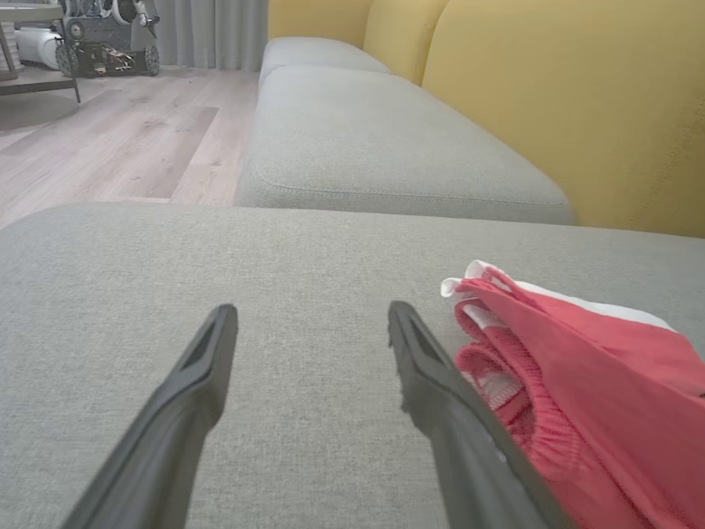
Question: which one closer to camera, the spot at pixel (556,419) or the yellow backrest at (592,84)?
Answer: the spot at pixel (556,419)

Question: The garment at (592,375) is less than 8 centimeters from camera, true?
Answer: nope

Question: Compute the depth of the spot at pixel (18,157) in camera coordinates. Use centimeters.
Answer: 127.9 centimeters

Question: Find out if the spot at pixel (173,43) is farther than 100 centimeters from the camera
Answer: yep

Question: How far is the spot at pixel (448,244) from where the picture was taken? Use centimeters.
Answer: 38.3 centimeters

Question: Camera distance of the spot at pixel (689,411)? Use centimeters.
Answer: 13.3 centimeters

